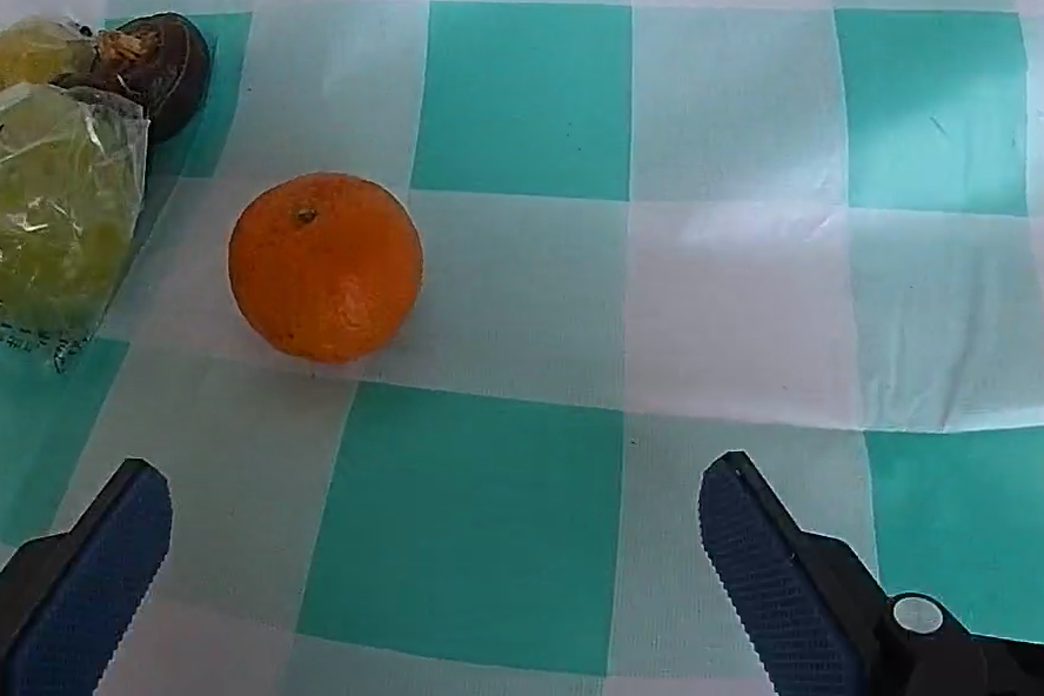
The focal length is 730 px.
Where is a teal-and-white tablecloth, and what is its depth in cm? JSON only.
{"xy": [551, 81], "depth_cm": 18.8}
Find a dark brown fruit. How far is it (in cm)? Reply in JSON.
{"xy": [164, 69], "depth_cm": 19.0}
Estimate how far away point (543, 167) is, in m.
0.184
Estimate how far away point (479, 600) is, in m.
0.124
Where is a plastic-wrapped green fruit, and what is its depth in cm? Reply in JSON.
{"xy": [34, 220], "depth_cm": 13.7}
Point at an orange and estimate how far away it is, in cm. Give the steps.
Position in the image: (323, 265)
Opposite edges: (227, 268), (423, 268)
Apparent span = 423 - 227 = 196 px
Actual span ≈ 4.1 cm
Depth = focal length * actual span / apparent span = 730 * 4.1 / 196 = 15.3 cm
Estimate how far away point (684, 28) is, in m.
0.181
